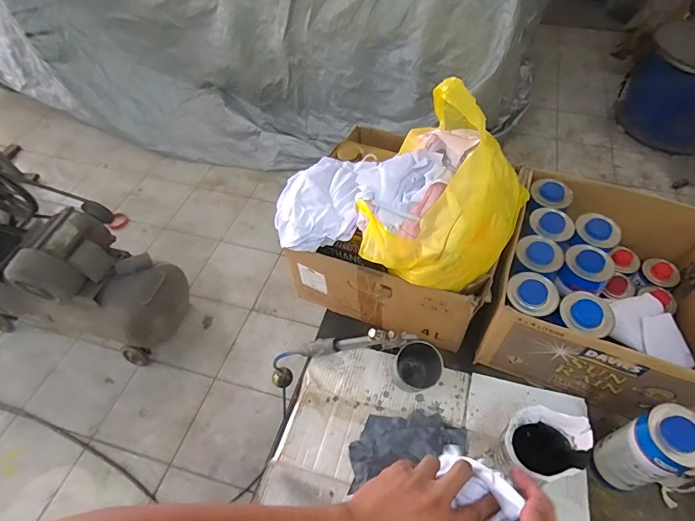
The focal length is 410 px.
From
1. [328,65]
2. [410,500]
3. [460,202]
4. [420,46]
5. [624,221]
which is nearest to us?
[410,500]

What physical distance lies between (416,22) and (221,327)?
4.819 feet

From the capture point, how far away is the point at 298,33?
6.082 ft

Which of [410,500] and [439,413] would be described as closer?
[410,500]

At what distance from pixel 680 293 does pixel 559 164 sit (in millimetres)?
1480

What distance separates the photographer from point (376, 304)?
0.784 m

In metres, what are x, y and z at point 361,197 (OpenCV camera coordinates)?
(0.023, -0.100, 0.644)

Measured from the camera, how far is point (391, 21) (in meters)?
1.708

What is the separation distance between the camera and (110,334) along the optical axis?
1.397m

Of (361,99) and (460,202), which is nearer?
(460,202)

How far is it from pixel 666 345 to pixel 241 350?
1.324 metres

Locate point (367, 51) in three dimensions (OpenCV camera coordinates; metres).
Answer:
(0.094, -0.931, 1.821)

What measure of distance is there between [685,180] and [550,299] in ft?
6.580

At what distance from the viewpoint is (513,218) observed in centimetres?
71.6

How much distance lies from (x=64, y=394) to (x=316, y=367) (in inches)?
45.25

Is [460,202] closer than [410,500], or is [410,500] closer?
[410,500]

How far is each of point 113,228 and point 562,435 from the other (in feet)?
6.341

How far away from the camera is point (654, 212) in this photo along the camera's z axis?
776 millimetres

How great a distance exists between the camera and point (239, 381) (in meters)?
1.504

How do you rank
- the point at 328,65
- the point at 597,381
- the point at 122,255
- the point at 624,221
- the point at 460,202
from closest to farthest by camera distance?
1. the point at 460,202
2. the point at 597,381
3. the point at 624,221
4. the point at 122,255
5. the point at 328,65

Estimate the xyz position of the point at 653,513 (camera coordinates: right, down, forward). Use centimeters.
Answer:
(50.2, 41.5, 63.7)

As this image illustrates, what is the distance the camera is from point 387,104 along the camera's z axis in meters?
1.974

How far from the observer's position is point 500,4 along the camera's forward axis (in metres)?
1.570
